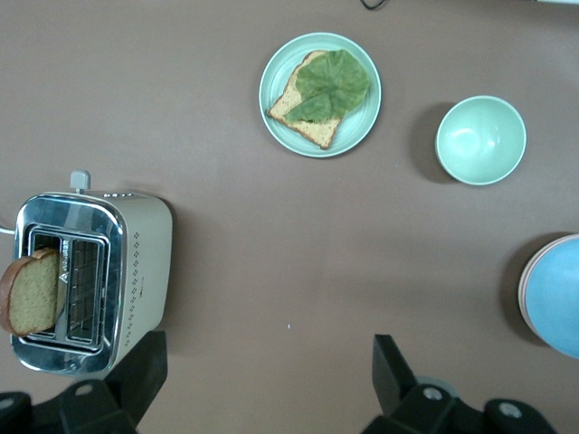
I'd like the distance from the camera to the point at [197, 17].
Depth: 59.1 cm.
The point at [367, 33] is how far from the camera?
Maybe 57.8 cm.
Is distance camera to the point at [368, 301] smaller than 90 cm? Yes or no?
yes
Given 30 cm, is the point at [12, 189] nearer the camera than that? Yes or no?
no
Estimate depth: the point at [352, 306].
It's 62.3 cm away.
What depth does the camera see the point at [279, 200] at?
Close to 61.3 cm.
